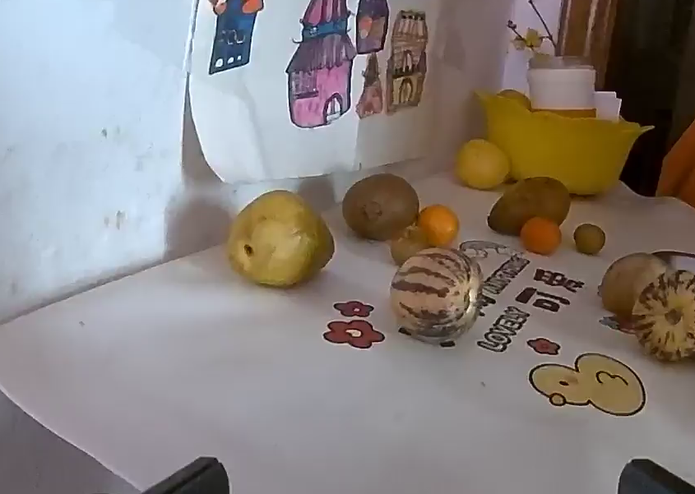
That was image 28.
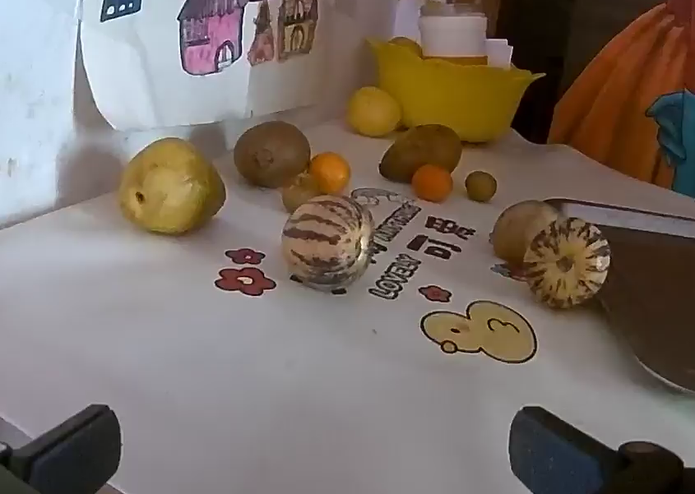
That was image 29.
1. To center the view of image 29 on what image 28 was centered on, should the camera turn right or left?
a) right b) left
b
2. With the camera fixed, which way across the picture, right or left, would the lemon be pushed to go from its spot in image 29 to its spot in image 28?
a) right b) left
a
